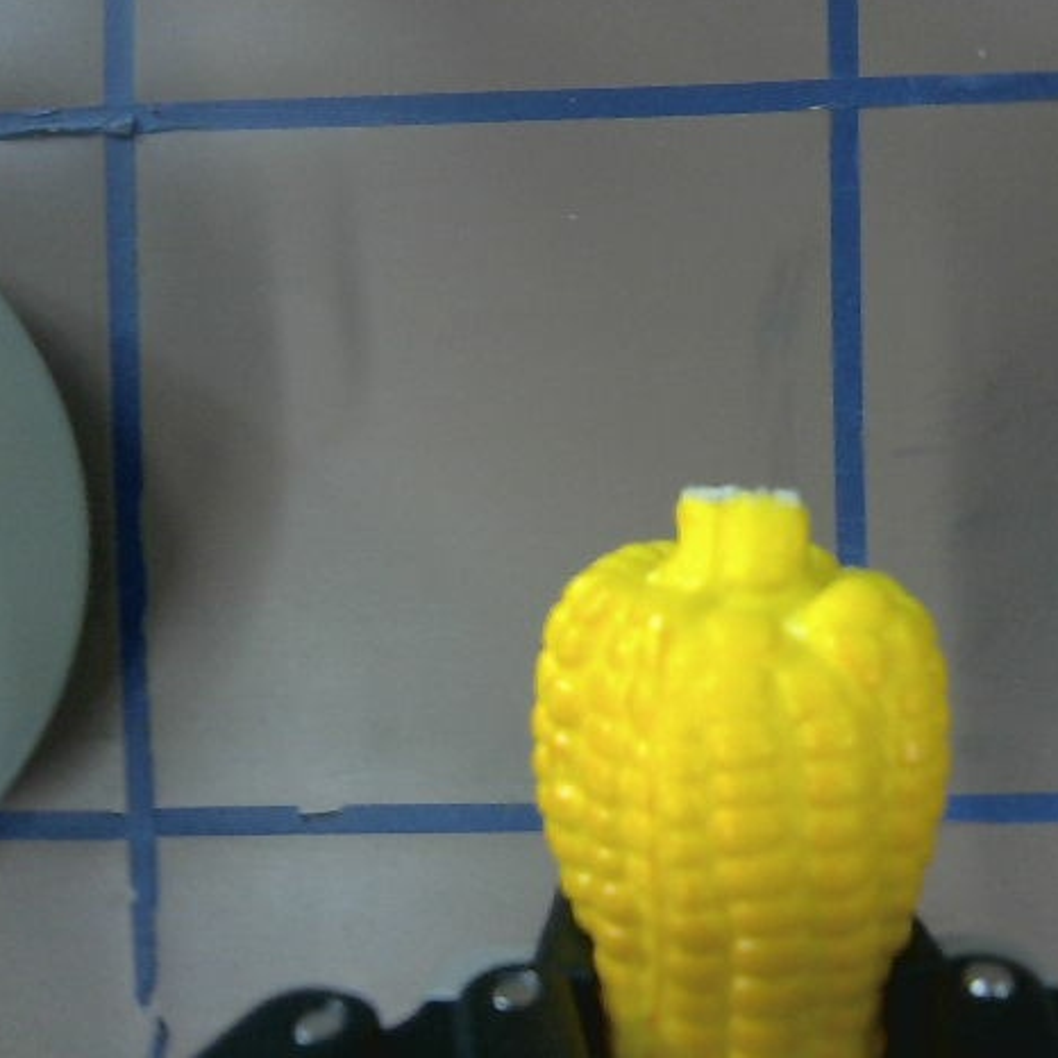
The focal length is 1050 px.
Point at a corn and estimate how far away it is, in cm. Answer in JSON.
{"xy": [741, 761], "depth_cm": 10.5}
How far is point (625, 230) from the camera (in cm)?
34.6
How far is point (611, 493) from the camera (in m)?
0.348
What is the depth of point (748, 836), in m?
0.105
